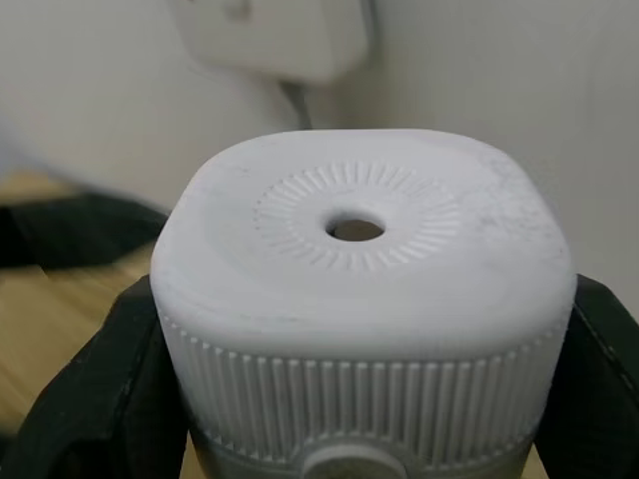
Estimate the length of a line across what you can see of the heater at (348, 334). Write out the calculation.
Physical span ≈ 5.0 cm
Edge pixels: (163, 334), (564, 334)
Span in the image = 564 − 163 = 401 px
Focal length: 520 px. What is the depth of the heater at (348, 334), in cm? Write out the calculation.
Depth = focal length × physical span / span in the image = 520 × 5.0 / 401 = 6.5 cm
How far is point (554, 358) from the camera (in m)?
0.07
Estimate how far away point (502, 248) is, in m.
0.07
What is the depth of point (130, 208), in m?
0.15
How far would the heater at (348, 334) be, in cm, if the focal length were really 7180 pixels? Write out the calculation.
Depth = focal length × physical span / span in the image = 7180 × 5.0 / 401 = 89.5 cm
